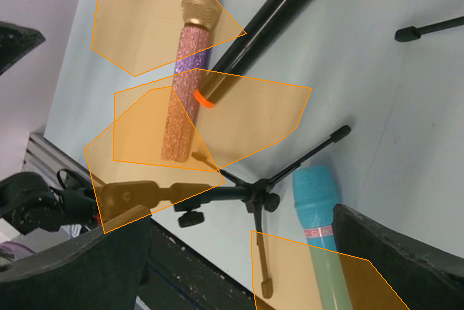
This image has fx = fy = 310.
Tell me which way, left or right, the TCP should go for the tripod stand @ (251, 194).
right

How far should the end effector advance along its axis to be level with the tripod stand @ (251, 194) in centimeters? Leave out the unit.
11.8

